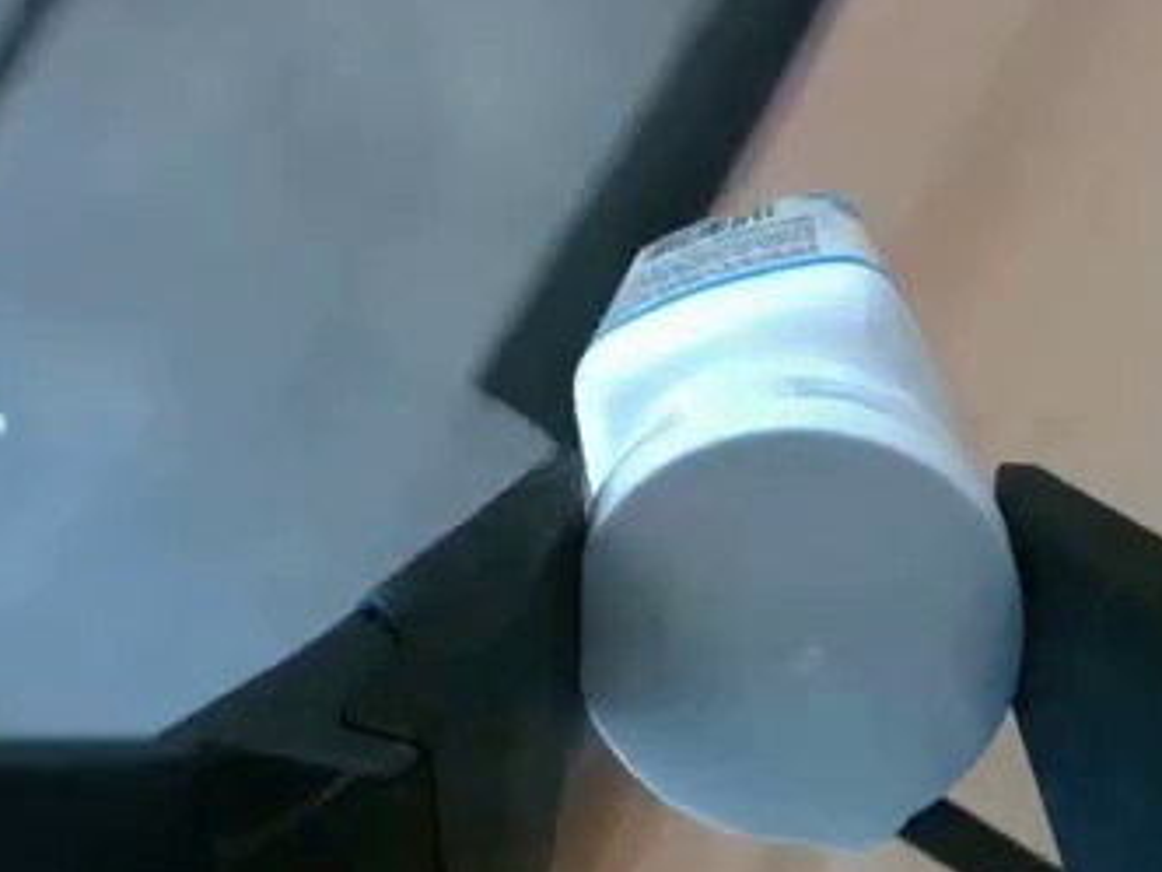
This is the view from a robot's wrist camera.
width of the white bottle:
33mm
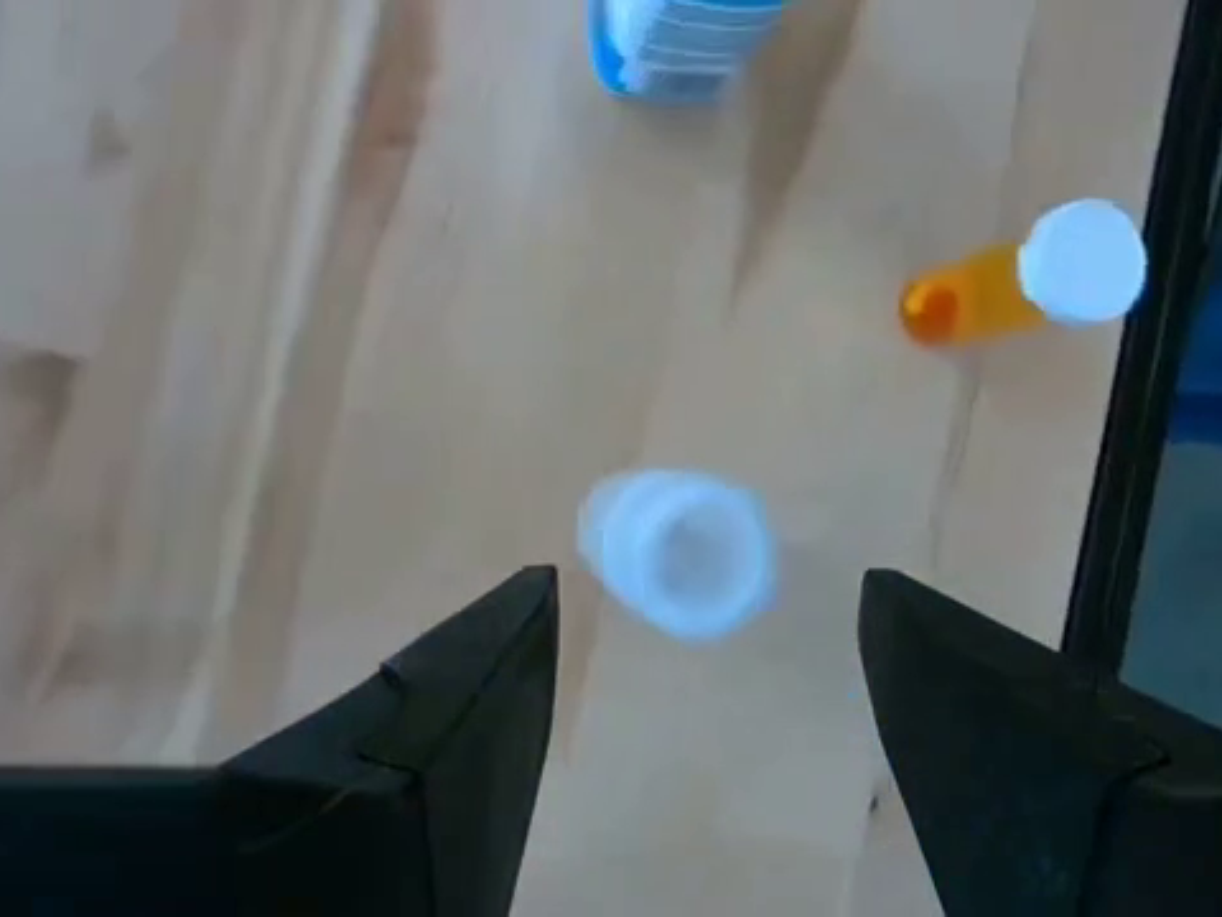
width of the small white bottle at <675, 543>:
55mm
